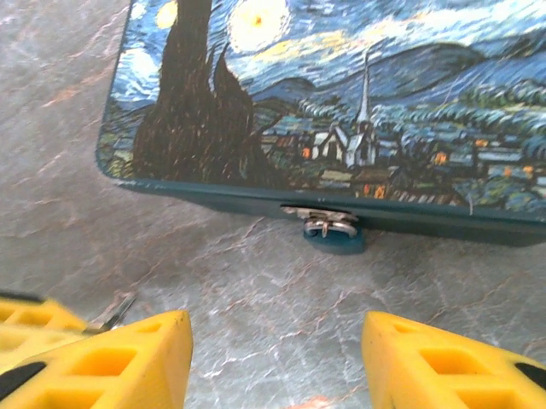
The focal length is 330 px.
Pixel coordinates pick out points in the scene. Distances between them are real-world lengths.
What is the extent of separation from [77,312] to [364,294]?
17.8cm

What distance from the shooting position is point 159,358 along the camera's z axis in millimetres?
70

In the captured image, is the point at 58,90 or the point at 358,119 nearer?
the point at 358,119

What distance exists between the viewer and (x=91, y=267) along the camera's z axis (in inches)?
8.37

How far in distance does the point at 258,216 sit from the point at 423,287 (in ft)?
0.29

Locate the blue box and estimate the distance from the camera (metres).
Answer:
[341, 102], 0.098 metres

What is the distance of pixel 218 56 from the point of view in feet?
0.38

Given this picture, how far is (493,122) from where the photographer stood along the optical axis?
83mm

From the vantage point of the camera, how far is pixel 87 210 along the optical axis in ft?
0.73

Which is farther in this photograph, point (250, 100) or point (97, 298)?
point (97, 298)

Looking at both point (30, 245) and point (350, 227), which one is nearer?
point (350, 227)

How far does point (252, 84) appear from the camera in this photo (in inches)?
4.30

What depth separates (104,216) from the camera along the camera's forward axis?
21.7cm

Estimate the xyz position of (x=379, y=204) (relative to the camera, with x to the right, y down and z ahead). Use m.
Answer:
(0.027, 0.001, 0.089)

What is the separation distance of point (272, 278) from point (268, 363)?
0.04 metres

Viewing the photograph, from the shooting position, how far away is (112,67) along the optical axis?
0.24 metres

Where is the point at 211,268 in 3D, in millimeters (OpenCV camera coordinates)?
(-36, 37, 184)

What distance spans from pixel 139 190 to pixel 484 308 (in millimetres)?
147
